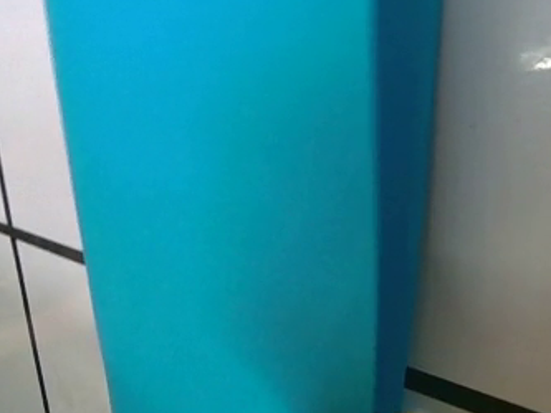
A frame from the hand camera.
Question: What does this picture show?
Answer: It shows a close-up of a plain blue-green object with flat faces against a pale, shiny surface with dark lines.

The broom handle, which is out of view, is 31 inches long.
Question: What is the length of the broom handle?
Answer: The broom handle is 31 inches long.

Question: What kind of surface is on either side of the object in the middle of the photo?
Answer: A pale, glossy surface with dark lines

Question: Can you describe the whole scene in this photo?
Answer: A smooth, blue-green object with a darker blue side fills the middle of the view. Around it is a pale, glossy surface crossed by dark lines, much like tiles with dark grout.

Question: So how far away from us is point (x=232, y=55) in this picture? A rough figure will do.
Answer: Its depth is about 99 millimetres.

